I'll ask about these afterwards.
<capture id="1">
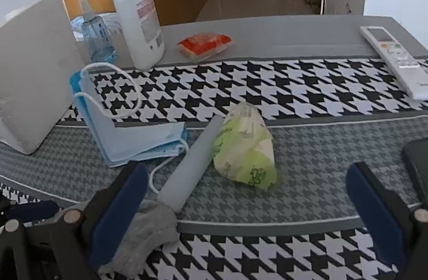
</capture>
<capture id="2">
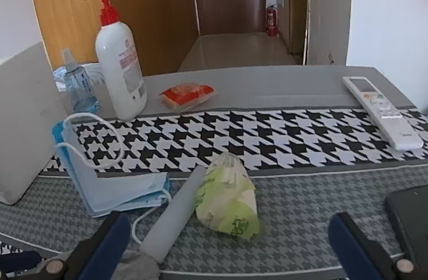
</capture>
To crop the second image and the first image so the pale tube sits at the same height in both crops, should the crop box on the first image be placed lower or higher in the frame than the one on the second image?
higher
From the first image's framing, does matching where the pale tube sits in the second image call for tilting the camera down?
no
